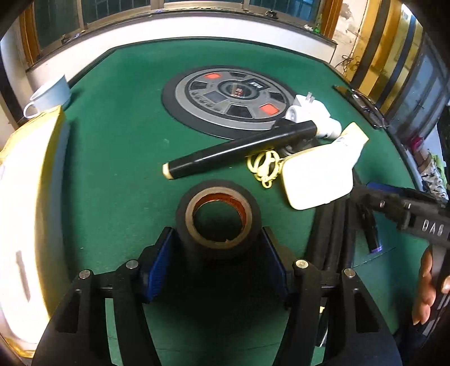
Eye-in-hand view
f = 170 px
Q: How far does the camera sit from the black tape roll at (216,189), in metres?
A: roughly 0.130 metres
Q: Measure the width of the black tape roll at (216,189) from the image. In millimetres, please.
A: roughly 60 millimetres
